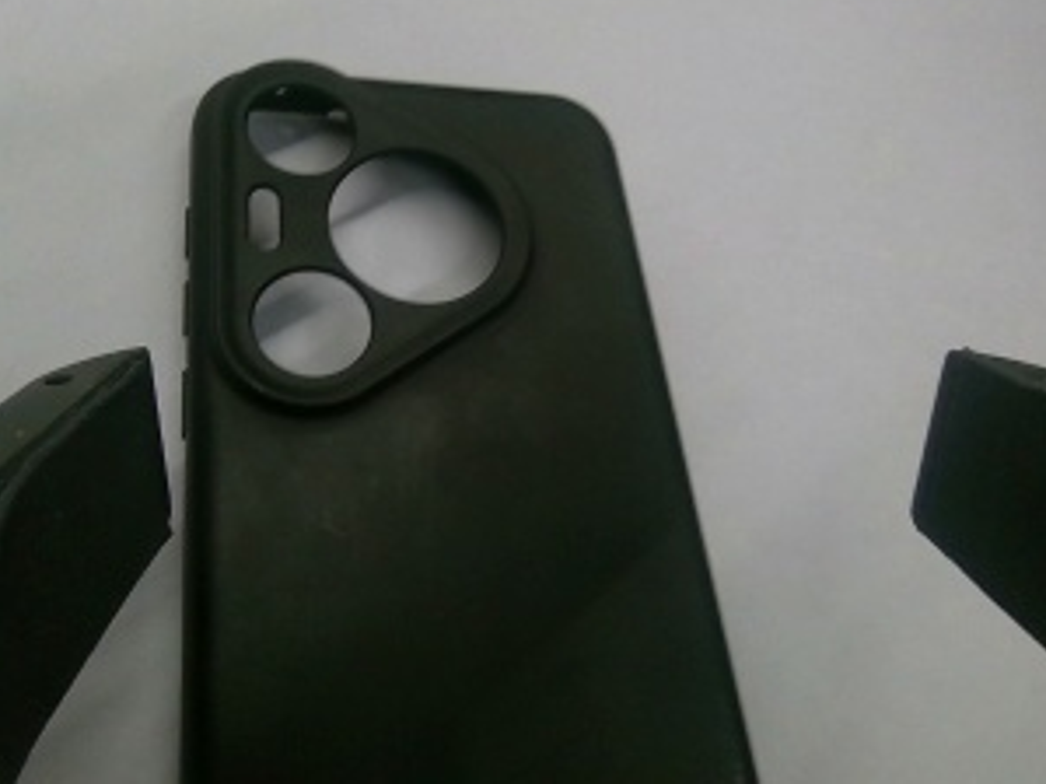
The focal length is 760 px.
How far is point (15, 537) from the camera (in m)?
0.06
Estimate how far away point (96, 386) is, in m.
0.08
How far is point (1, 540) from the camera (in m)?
0.06
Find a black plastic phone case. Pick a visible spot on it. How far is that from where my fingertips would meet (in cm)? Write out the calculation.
Where the fingertips would meet: pixel (527, 407), depth ≈ 11.2 cm
Black plastic phone case: pixel (456, 621), depth ≈ 10.5 cm
Forward = object depth - fingertip depth = 10.5 - 11.2 = -0.7 cm
Right of the fingertips ≈ -1.0 cm
Down from the fingertips ≈ 2.9 cm
Distance = √(forward² + right² + down²) = √((-0.7)² + (-1.0)² + 2.9²) = 3.1 cm
